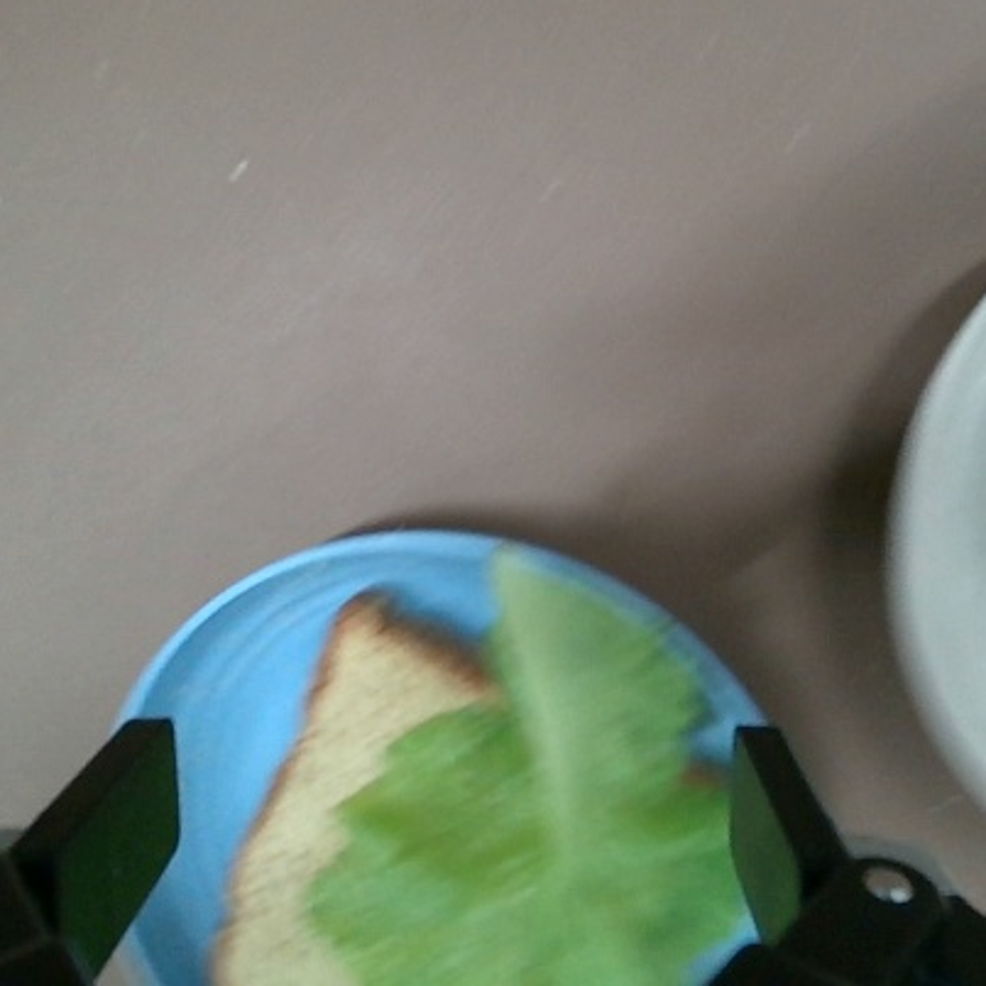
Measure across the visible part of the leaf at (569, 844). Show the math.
Physical size ≈ 9.4 cm
Edges: (400, 740), (723, 939)
Size in pixels = √((723 - 400)² + (939 - 740)²) = 379 px
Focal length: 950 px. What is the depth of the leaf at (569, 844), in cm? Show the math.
Distance = focal length · physical size / size in pixels = 950 · 9.4 / 379 = 23.6 cm
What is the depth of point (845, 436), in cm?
24.4
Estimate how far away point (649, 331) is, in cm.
24.8
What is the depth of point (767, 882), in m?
0.127
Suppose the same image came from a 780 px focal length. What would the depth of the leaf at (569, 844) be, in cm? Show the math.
Distance = focal length · physical size / size in pixels = 780 · 9.4 / 379 = 19.3 cm
